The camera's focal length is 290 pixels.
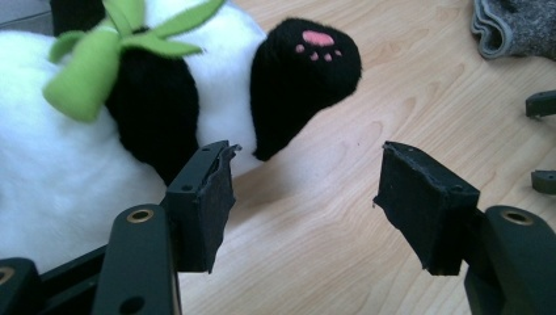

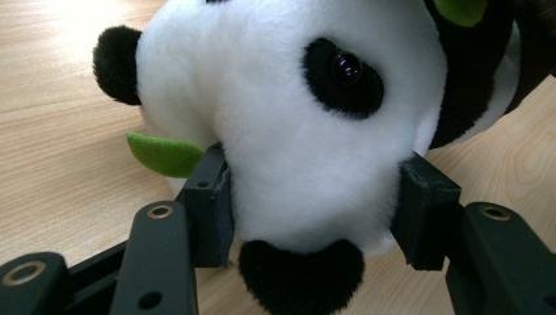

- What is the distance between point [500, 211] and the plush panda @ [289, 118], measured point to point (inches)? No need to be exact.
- 2 inches
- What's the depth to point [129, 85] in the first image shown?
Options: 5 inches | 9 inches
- 5 inches
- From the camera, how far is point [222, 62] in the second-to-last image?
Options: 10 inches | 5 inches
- 5 inches
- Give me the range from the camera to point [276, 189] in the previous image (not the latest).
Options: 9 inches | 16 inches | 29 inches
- 9 inches
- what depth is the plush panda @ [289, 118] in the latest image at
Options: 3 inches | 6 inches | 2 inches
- 3 inches
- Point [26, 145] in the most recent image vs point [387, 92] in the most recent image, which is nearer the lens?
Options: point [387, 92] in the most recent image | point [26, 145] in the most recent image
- point [387, 92] in the most recent image
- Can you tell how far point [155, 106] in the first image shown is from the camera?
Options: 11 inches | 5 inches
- 5 inches
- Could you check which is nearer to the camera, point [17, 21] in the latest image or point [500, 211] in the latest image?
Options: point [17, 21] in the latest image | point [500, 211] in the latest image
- point [500, 211] in the latest image
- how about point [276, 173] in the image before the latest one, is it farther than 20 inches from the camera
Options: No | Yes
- No
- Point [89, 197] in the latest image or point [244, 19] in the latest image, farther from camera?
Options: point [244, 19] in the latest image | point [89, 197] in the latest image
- point [89, 197] in the latest image
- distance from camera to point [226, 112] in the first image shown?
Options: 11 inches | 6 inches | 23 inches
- 6 inches
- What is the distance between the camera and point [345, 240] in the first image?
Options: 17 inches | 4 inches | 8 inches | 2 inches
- 8 inches
